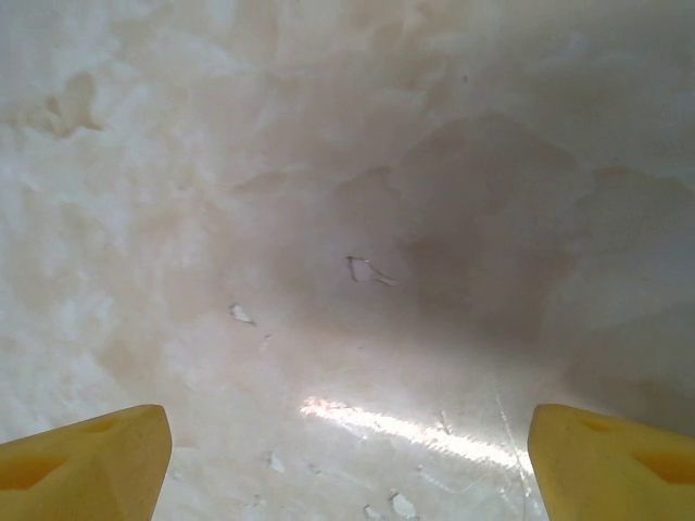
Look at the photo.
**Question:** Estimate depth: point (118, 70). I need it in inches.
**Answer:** 7 inches

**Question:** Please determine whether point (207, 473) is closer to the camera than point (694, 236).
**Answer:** Nope

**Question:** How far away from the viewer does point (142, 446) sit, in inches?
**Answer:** 3 inches

